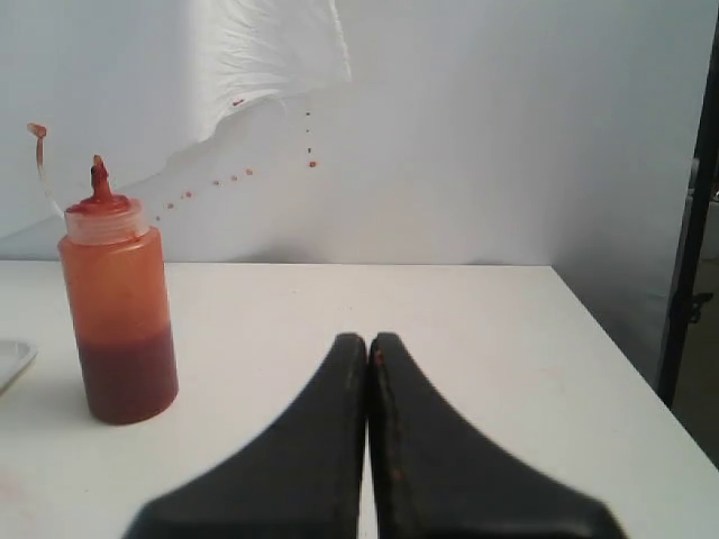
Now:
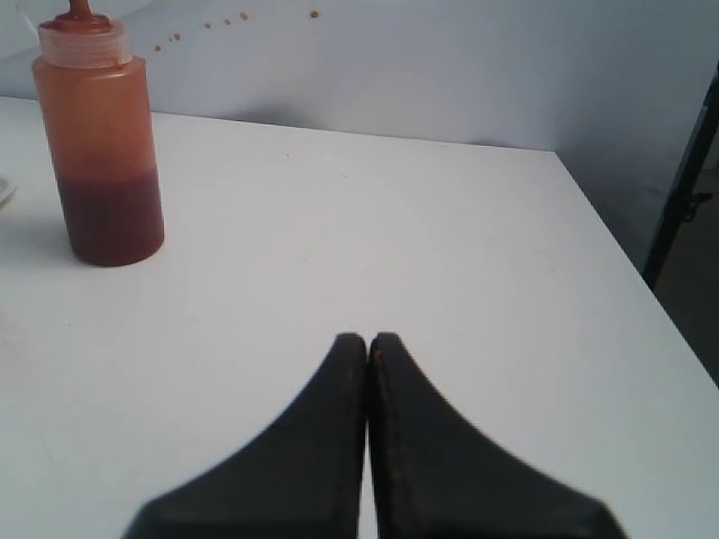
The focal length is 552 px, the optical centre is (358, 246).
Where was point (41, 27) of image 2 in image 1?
[67, 212]
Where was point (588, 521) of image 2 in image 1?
on the gripper
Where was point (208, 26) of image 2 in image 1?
[217, 183]
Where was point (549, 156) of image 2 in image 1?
[546, 270]
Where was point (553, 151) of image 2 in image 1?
[549, 265]
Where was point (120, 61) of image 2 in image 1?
[138, 233]
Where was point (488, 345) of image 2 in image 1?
hidden
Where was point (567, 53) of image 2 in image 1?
[546, 178]
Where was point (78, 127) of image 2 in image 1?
[98, 296]
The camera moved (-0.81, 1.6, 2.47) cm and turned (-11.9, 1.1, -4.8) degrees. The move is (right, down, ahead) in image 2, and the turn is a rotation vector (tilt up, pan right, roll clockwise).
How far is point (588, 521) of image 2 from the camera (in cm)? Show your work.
Same point in image 1: it moves with the camera, so can't triangulate
Estimated depth ≈ 5.1 cm
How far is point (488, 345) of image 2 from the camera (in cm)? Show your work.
Same point in image 1: hidden, so can't triangulate
Estimated depth ≈ 39.8 cm
